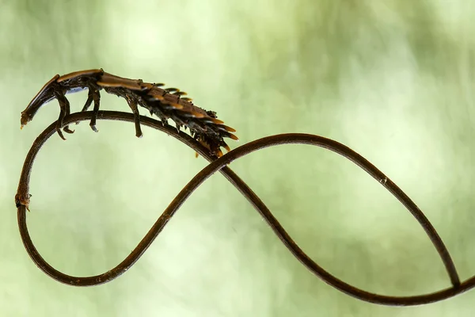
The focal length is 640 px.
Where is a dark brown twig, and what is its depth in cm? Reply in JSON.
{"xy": [251, 196], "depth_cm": 14.9}
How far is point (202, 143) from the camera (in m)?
0.152
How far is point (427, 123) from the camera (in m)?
0.196
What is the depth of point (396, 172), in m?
0.195
